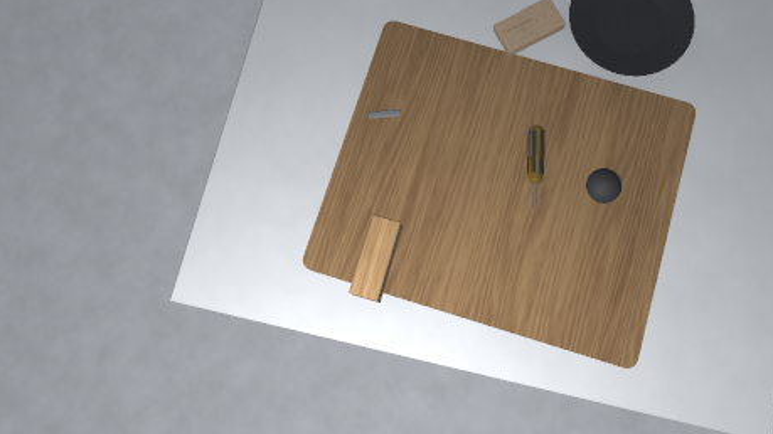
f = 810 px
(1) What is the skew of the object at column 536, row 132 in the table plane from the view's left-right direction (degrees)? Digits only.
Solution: 86
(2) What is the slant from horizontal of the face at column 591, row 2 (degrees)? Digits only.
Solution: 23
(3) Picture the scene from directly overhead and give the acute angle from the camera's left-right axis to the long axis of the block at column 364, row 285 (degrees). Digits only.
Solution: 73
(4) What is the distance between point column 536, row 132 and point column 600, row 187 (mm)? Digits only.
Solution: 99
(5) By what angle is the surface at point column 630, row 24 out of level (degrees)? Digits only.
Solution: 0
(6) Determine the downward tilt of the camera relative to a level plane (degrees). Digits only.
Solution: 79
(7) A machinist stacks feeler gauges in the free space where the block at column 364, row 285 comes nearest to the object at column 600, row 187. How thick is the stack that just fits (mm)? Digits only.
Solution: 214
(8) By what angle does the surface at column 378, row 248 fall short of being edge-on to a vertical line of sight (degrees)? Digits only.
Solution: 90
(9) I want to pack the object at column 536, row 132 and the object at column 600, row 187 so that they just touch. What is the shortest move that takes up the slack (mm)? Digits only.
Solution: 49
